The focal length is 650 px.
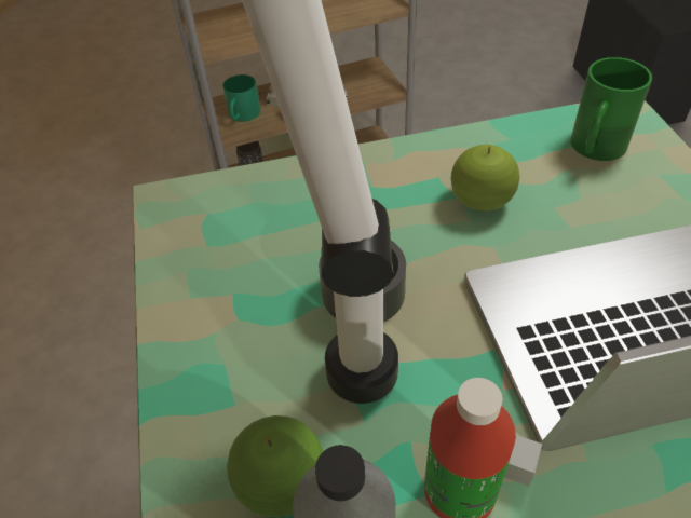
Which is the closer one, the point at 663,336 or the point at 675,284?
the point at 663,336

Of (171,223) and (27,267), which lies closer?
(171,223)

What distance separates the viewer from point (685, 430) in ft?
1.956

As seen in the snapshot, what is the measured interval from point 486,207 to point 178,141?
1564 mm

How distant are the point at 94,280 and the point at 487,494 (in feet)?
4.810

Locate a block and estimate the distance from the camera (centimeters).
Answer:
(523, 461), 55.4 centimeters

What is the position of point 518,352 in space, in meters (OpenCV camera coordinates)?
(0.171, 0.092, 0.645)

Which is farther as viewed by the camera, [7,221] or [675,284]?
[7,221]

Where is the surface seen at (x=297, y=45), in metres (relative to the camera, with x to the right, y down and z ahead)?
(-0.027, -0.118, 0.360)

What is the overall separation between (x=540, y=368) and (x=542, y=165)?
32.1cm

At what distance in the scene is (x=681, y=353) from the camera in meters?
0.427

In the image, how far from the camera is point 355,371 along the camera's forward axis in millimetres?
611

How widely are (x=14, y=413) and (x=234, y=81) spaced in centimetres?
97.7

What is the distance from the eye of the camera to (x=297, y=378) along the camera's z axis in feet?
2.135

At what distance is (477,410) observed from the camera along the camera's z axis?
44.2 centimetres

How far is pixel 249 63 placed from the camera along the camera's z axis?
2.421 meters

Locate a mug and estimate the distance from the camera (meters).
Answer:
[610,108], 0.790 meters

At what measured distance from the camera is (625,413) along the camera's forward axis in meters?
0.533

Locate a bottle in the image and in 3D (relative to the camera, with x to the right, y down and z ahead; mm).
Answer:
[469,451], at (87, 136, 461)

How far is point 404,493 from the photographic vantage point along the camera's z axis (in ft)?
1.865
